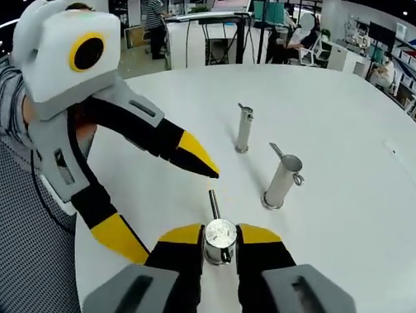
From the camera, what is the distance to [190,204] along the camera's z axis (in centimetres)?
17.8

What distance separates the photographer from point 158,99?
33.3cm

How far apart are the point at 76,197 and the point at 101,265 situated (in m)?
0.099

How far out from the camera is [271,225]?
0.160 metres

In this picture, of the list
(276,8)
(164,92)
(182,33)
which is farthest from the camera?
(182,33)

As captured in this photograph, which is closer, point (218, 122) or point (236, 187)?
point (236, 187)

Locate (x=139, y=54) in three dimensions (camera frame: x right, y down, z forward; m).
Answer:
(-1.667, -2.449, 3.484)

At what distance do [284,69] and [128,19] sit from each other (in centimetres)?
508.4

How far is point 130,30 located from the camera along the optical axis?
334.9cm

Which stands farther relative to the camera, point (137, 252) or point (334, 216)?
point (334, 216)

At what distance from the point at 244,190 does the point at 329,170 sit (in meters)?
0.132

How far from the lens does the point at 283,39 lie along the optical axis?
174.0cm

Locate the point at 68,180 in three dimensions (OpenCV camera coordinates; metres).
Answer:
(-0.082, 0.016, 0.078)

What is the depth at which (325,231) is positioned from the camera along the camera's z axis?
0.147m

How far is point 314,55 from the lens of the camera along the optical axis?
2.391m

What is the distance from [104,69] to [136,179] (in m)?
0.135

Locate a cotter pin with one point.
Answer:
[214,202]

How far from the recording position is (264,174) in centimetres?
20.4
